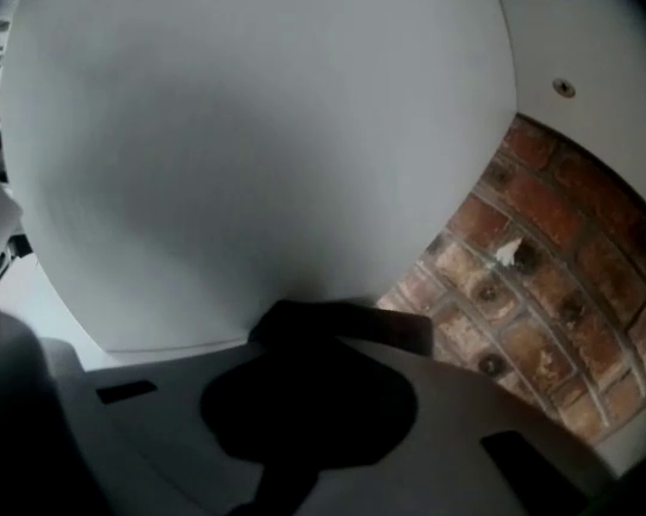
**From this vantage point, how far off is point (225, 216)? No need to be exact. Answer in a sentence.**
From the viewpoint of this photo, point (225, 216) is 45 millimetres away.

**From this vantage point, how far off is point (480, 201)? No need to be exact. Answer in a sentence.**
From the viewpoint of this photo, point (480, 201) is 170 millimetres away.

**From this vantage point, how far off is point (162, 167)? No need to be exact. Answer in a sentence.**
From the viewpoint of this photo, point (162, 167) is 28 millimetres away.

**From this vantage point, how far off is point (403, 235)? No need to be exact. Answer in a sentence.**
From the viewpoint of this photo, point (403, 235) is 107 millimetres away.

**From this vantage point, how far off is point (240, 272)? No need to be exact. Answer in a sentence.**
From the viewpoint of this photo, point (240, 272) is 62 millimetres away.

